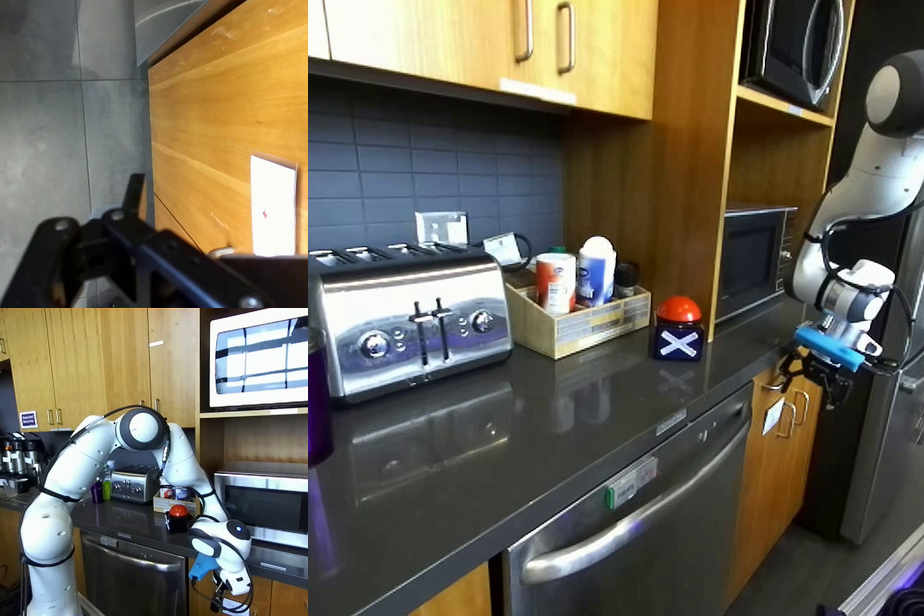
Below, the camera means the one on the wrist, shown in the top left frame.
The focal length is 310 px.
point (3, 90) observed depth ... 79.9 centimeters.
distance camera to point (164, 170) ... 62.4 centimeters.
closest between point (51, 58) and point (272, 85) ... Point (272, 85).
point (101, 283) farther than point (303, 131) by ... 70.6 centimeters.
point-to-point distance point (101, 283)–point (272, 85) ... 83.4 centimeters.
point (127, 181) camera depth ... 87.9 centimeters.
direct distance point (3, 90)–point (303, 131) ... 76.9 centimeters.
